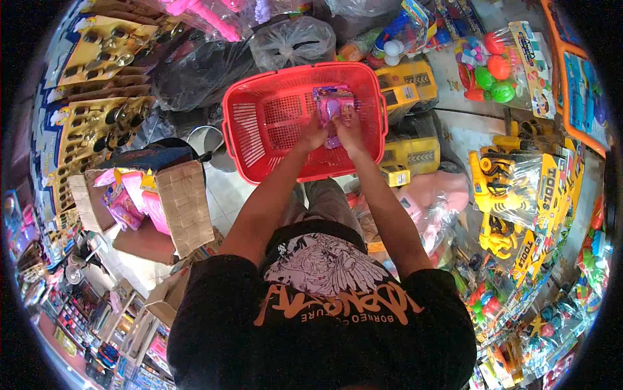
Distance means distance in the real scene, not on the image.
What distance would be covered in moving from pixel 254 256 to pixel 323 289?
0.136 meters

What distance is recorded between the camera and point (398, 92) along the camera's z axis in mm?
696

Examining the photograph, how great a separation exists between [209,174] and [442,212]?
4.895 feet

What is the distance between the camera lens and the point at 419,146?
0.921m

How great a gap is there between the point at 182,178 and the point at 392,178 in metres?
0.873

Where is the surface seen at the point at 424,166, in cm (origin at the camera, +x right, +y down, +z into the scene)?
(60.5, -15.8, 95.8)

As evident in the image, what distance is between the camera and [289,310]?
0.676 feet

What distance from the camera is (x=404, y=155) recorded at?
3.121 ft

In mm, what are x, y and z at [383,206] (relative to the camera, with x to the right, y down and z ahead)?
(148, 22, 396)

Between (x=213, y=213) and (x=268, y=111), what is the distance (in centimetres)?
115.8

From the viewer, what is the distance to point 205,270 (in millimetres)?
256

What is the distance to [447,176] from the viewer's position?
3.144 ft

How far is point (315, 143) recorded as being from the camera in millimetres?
488

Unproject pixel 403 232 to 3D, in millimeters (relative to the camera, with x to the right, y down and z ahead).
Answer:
(179, 71, 361)

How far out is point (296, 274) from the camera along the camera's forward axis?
32.1 centimetres

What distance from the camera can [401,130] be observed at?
3.101 ft
